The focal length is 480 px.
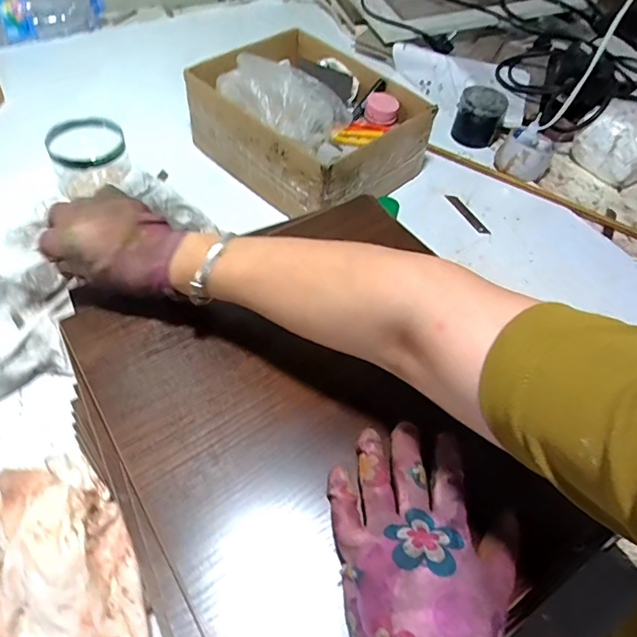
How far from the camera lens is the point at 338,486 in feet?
1.096

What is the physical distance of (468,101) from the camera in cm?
90.2

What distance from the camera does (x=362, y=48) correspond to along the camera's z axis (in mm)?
1156

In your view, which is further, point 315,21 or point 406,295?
point 315,21

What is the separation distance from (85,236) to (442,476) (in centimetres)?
32.2

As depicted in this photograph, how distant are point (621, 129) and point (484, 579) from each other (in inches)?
33.87

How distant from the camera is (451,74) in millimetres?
1028

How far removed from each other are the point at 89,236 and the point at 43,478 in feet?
0.722

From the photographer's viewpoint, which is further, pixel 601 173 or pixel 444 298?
pixel 601 173

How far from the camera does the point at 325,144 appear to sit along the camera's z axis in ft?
2.407

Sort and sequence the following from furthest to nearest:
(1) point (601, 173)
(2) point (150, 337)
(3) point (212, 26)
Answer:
(3) point (212, 26) > (1) point (601, 173) > (2) point (150, 337)

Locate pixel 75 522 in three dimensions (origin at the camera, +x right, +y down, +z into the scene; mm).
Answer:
(-195, 163, 389)

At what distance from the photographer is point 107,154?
2.260ft

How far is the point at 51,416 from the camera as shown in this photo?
527 millimetres

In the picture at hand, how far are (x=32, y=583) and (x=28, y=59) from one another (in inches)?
41.66

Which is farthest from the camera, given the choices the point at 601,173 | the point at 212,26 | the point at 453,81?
the point at 212,26

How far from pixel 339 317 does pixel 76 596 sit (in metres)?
0.303

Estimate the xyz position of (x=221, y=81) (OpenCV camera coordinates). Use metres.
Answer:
(-0.149, -0.366, 0.748)

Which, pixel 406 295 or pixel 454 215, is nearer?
pixel 406 295

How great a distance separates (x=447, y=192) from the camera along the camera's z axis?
0.836m

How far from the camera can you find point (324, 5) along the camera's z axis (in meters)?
1.288

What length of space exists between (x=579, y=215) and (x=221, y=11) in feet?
3.196

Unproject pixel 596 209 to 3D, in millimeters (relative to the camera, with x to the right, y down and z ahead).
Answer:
(483, -190, 841)
